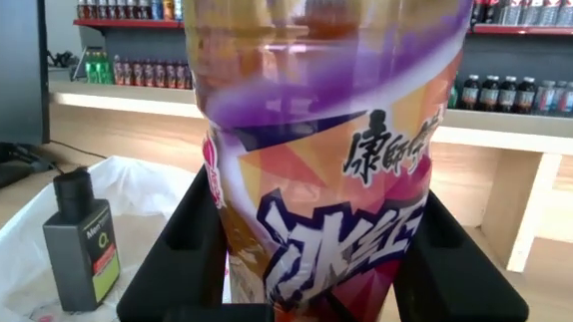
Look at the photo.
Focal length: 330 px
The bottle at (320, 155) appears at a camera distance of six centimetres.
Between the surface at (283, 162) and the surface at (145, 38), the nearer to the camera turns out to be the surface at (283, 162).
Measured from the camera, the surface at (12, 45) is forty-eight centimetres away.
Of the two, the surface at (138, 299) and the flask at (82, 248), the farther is the flask at (82, 248).
